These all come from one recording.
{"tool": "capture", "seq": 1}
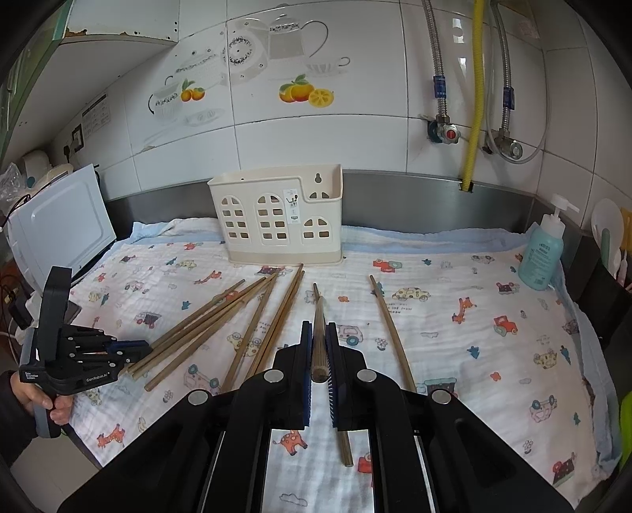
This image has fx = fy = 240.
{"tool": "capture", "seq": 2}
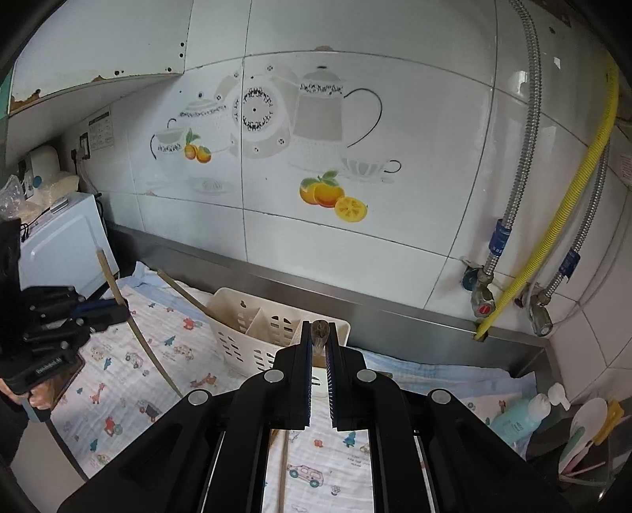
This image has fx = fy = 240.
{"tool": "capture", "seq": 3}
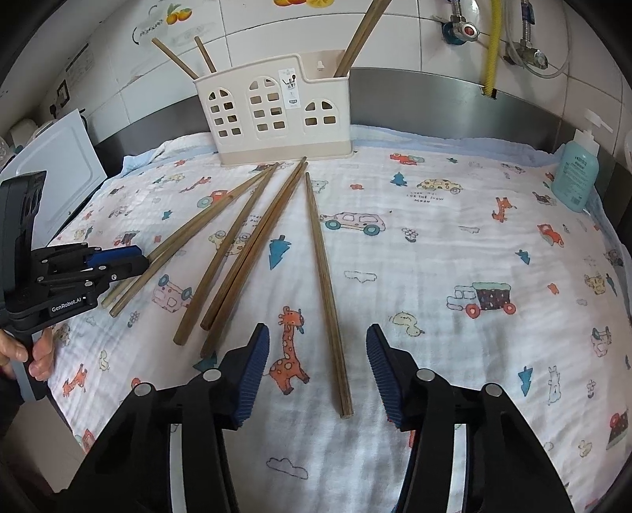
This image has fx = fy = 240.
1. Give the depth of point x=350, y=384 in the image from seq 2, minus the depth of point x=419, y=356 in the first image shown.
-0.148m
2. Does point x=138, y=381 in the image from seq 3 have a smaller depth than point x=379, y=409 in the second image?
no
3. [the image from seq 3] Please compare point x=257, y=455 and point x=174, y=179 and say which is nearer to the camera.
point x=257, y=455
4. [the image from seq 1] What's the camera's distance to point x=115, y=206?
about 0.535m
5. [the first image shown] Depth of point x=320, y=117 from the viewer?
about 0.378m
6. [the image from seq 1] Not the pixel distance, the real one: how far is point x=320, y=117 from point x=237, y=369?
about 0.417m
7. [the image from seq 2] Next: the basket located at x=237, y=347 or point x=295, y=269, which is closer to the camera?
the basket located at x=237, y=347
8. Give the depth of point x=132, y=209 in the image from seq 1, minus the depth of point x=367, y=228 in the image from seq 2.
0.193m
